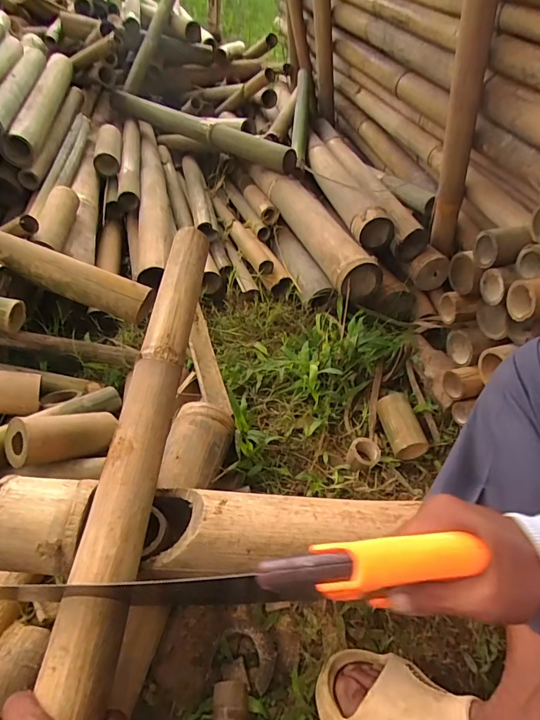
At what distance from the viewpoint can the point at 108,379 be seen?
0.723 m

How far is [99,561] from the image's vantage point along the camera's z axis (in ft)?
1.202

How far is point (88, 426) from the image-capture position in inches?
21.57

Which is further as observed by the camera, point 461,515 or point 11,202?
point 11,202

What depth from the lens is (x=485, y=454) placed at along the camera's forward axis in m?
0.459

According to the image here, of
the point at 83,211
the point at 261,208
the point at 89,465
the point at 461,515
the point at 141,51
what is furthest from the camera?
the point at 141,51

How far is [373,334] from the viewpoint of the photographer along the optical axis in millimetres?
766

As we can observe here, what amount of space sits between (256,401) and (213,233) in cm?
50.6

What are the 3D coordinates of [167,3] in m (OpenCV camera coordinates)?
(-0.418, -1.454, 1.716)

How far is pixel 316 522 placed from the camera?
1.428 ft

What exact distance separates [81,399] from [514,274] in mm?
641

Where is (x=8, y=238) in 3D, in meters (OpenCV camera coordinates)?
(-0.430, -0.200, 0.690)

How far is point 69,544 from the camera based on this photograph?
388 millimetres

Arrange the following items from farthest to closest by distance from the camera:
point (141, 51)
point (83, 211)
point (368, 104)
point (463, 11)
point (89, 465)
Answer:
1. point (141, 51)
2. point (368, 104)
3. point (83, 211)
4. point (463, 11)
5. point (89, 465)

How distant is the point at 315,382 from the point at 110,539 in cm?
44.2

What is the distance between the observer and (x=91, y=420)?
55.9 cm

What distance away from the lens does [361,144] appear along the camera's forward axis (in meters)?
1.402

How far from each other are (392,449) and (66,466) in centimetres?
47.4

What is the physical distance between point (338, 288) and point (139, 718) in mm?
716

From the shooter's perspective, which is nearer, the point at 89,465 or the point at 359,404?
the point at 89,465

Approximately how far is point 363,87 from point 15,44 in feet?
3.232

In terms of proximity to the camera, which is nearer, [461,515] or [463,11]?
[461,515]

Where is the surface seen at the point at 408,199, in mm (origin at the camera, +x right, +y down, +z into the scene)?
(323, -375, 979)
